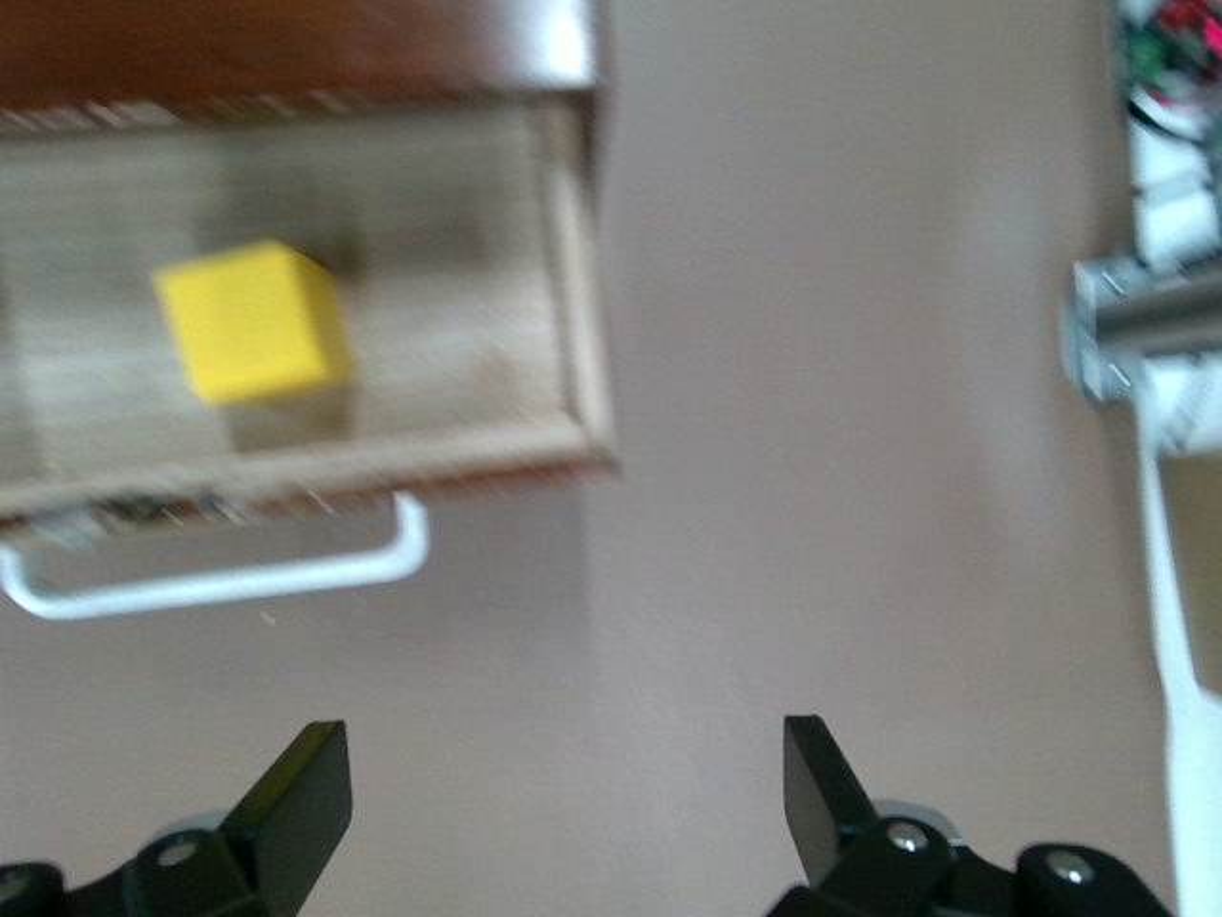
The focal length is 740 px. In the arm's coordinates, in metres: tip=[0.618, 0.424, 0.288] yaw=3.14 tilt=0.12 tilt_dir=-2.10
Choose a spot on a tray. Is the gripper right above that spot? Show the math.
Tray: at (575, 289)
Going straight down, the gripper lands at: (565, 554)
Error right in the picture ~ 0.005 m
Error up in the picture ~ 0.123 m
Picture right, in the arm's axes = (cos(yaw), sin(yaw)) = (cos(3.14), sin(3.14)) = (-1.000, 0.002)
Picture up, in the arm's axes = (-sin(yaw), cos(yaw)) = (-0.002, -1.000)
Move = error right * picture right + error up * picture up = 0.005 * (-1.000, 0.002) + 0.123 * (-0.002, -1.000) = (-0.005, -0.123) m
New position = tip + move = (0.618, 0.424) + (-0.005, -0.123) = (0.613, 0.301) m
Distance to move = sqrt((-0.005)**2 + (-0.123)**2) = 0.123 m
Lined up (within 0.02 m)? 0.123 >= 0.02, so no
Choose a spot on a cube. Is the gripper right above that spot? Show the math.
Cube: at (252, 319)
Going straight down, the gripper lands at: (565, 554)
Error right in the picture ~ -0.116 m
Error up in the picture ~ 0.113 m
Picture right, in the arm's axes = (cos(yaw), sin(yaw)) = (cos(3.14), sin(3.14)) = (-1.000, 0.002)
Picture up, in the arm's axes = (-sin(yaw), cos(yaw)) = (-0.002, -1.000)
Move = error right * picture right + error up * picture up = -0.116 * (-1.000, 0.002) + 0.113 * (-0.002, -1.000) = (0.116, -0.113) m
New position = tip + move = (0.618, 0.424) + (0.116, -0.113) = (0.734, 0.311) m
Distance to move = sqrt(0.116**2 + (-0.113)**2) = 0.162 m
Lined up (within 0.02 m)? 0.162 >= 0.02, so no
